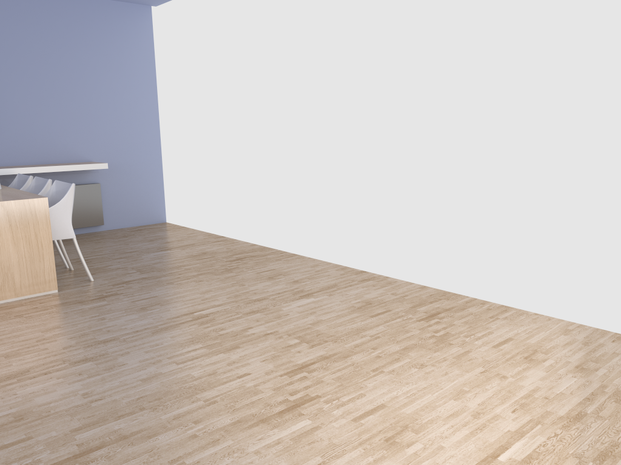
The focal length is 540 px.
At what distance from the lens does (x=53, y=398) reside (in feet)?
7.93

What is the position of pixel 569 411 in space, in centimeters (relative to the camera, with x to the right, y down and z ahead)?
(107, 74, 222)

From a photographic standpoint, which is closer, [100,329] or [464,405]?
[464,405]

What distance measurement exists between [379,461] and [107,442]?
1.04 m

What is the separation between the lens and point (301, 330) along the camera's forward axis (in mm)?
3172

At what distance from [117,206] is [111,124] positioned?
99 centimetres

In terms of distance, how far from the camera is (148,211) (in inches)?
272

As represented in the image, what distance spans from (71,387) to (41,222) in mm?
1803

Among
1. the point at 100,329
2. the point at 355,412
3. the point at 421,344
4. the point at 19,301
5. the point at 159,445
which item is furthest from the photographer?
the point at 19,301

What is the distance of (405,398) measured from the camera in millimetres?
2359

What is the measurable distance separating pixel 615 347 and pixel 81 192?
5.57m

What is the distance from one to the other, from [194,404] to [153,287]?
1932 millimetres

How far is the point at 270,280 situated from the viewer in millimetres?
4265

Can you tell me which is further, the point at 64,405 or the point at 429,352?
the point at 429,352

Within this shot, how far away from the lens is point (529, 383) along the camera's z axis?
247 cm

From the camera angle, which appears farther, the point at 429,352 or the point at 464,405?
the point at 429,352

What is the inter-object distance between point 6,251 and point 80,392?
1.80 metres

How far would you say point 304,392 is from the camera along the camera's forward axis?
7.95 ft

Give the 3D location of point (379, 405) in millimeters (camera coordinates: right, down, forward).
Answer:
(296, 741, 2295)

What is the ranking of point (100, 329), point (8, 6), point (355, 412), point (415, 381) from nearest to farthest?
point (355, 412), point (415, 381), point (100, 329), point (8, 6)

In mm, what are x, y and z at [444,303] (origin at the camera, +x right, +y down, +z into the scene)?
(902, 477, 3627)

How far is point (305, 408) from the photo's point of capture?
7.50ft

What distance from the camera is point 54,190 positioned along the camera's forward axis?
448 centimetres
